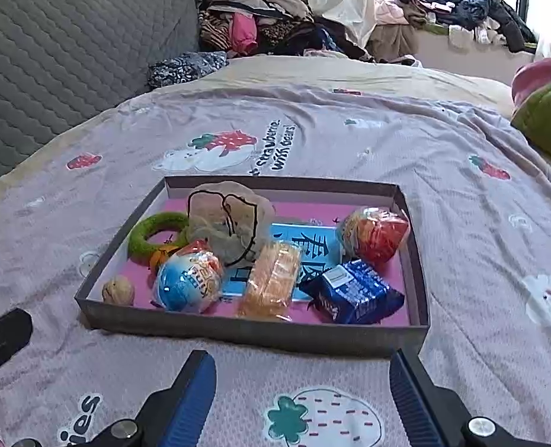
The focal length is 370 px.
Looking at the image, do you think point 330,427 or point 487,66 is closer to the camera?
point 330,427

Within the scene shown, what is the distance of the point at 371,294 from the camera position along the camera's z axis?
27.6 cm

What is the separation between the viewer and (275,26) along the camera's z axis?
1744 mm

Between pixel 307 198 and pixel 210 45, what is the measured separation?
1.517 metres

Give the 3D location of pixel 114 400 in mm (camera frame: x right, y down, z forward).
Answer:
(-124, 127, 229)

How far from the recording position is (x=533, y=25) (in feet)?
7.310

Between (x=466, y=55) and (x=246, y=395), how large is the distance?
9.449ft

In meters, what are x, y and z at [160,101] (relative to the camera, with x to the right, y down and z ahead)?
(-0.304, -0.324, 0.888)

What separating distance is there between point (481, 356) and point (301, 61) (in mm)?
1458

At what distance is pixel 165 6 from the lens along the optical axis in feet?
4.289

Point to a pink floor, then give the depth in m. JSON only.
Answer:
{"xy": [222, 319], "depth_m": 0.263}

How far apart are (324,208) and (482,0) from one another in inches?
112.55

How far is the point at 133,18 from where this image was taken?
111.9 cm

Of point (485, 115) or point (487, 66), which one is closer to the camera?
point (485, 115)

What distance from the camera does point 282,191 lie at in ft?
1.473

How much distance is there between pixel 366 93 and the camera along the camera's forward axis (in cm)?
89.4

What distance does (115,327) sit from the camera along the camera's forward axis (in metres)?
0.289

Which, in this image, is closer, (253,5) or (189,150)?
(189,150)
